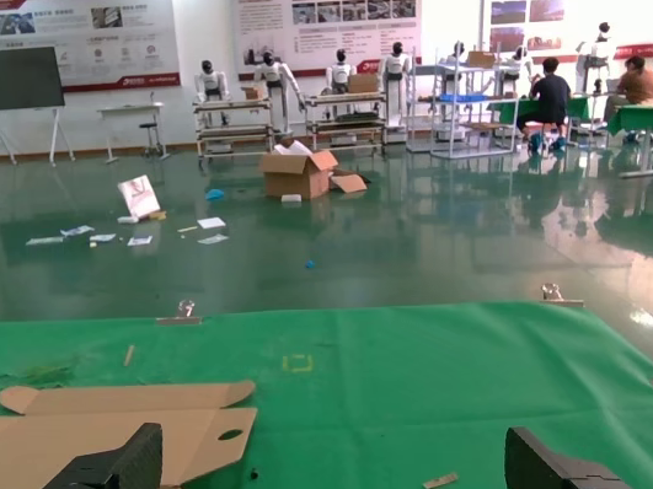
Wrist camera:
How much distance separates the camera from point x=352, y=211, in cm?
428 cm
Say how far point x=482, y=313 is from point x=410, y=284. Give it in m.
2.19 m
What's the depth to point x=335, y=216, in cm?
417 cm
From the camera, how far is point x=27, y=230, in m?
3.97 m
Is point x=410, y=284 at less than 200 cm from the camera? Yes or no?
no
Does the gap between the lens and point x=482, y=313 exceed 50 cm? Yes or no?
yes
